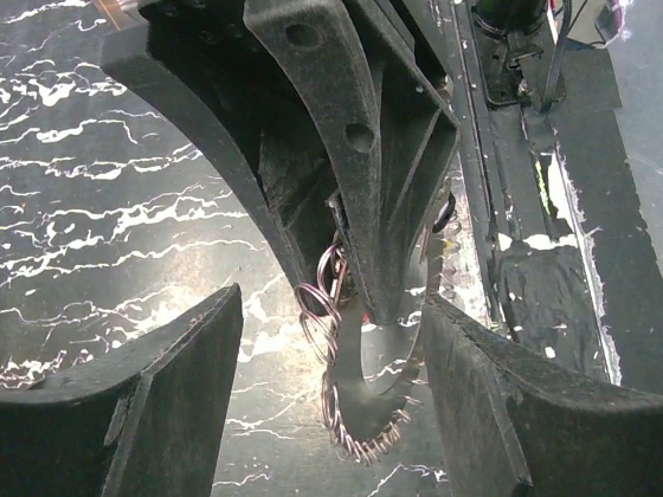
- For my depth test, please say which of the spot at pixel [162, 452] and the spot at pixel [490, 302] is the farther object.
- The spot at pixel [490, 302] is the farther one.
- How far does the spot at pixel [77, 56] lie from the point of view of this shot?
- Somewhere near 0.509 m.
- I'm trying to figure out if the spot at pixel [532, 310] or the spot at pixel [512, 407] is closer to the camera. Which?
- Going with the spot at pixel [512, 407].
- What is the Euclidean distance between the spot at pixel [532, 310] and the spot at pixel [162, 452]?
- About 0.346 m.
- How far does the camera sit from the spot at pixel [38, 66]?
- 0.512 m.
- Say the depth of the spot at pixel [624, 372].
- It's roughly 0.345 m from the lens.
